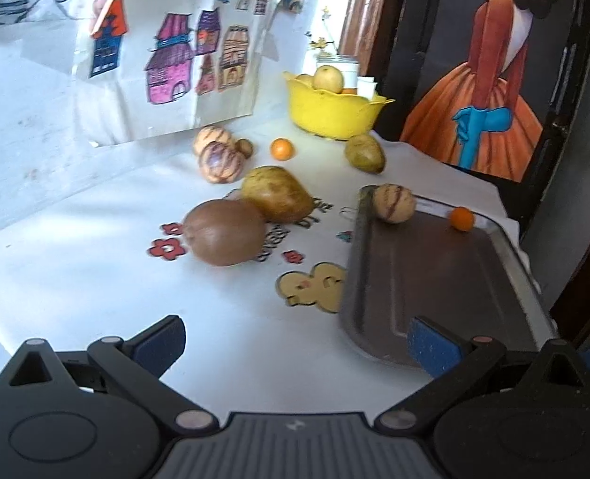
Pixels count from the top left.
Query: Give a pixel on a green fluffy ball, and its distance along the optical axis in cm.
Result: I can't answer that: there isn't a green fluffy ball in the photo.
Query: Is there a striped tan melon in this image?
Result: Yes
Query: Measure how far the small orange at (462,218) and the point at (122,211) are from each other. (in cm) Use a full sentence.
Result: The direct distance between the small orange at (462,218) and the point at (122,211) works out to 37.7 cm.
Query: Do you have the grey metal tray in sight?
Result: Yes
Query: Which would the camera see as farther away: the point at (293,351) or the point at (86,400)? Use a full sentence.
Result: Between the point at (293,351) and the point at (86,400), the greater distance from the camera belongs to the point at (293,351).
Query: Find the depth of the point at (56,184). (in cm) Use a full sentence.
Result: The point at (56,184) has a depth from the camera of 27.3 cm.
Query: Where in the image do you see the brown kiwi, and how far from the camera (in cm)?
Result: (225,232), 23.4 cm
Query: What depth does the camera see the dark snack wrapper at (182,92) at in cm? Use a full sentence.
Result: I can't answer that: there isn't a dark snack wrapper in the photo.
